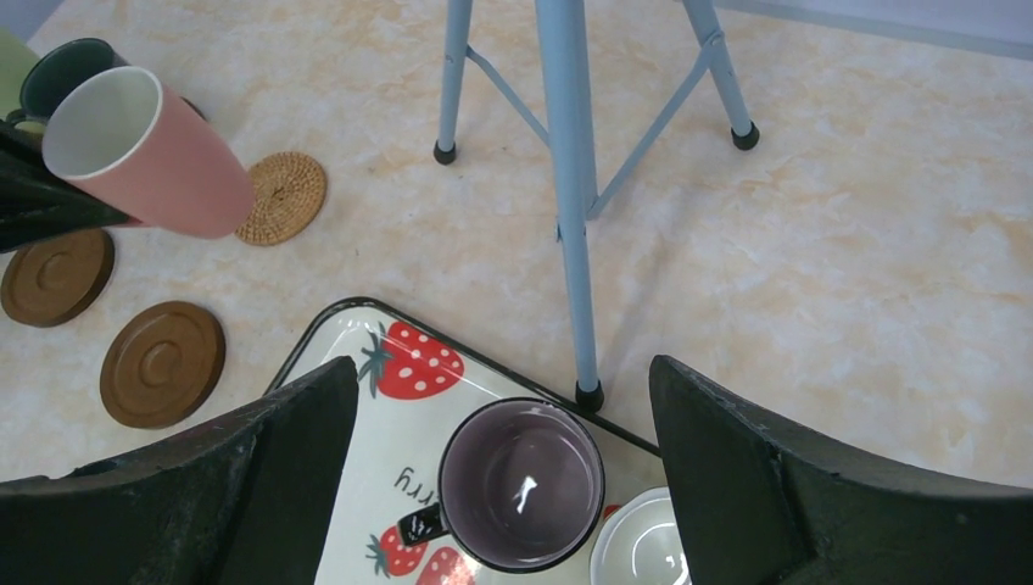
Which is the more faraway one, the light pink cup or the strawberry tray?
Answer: strawberry tray
